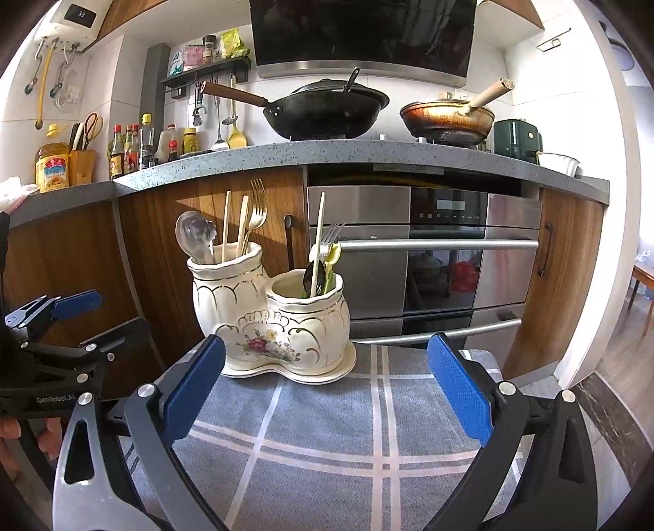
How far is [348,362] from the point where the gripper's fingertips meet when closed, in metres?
0.166

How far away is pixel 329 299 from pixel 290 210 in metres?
0.280

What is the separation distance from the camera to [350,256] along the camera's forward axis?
19.64 inches

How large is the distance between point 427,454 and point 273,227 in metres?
0.441

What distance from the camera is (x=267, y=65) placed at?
29.15 inches

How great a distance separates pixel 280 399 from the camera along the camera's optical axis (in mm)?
251

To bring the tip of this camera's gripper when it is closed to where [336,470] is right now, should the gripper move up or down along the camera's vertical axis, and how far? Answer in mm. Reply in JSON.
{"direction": "down", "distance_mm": 140}

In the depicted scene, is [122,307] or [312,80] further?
[312,80]

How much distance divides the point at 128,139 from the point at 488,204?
3.867 feet

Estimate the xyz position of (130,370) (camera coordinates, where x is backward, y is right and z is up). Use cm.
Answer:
(-48.5, -52.0, -27.6)

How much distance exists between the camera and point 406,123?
705 millimetres

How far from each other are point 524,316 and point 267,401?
72.0 cm

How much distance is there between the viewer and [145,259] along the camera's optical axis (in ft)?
1.629

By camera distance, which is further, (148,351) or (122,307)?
(148,351)

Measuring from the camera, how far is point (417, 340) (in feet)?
1.661

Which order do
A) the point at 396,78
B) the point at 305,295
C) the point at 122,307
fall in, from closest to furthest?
the point at 305,295 → the point at 122,307 → the point at 396,78

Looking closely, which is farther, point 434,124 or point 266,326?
point 434,124

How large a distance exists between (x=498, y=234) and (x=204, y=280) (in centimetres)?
58.5

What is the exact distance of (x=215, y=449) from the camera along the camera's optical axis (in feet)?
0.590

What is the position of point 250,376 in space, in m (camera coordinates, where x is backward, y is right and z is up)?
(-0.284, -0.092, -0.136)

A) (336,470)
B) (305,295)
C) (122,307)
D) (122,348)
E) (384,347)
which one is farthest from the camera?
(122,307)

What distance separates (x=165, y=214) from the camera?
0.463m

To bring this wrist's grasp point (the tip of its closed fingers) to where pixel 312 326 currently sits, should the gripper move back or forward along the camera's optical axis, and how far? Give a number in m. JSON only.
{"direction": "forward", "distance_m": 0.102}

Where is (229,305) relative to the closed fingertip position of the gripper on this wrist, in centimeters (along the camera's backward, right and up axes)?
(-10.2, -9.3, 0.0)

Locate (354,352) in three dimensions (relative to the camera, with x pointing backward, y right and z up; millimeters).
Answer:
(-292, 37, -102)

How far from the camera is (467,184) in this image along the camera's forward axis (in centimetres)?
52.9

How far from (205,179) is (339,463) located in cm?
50.6
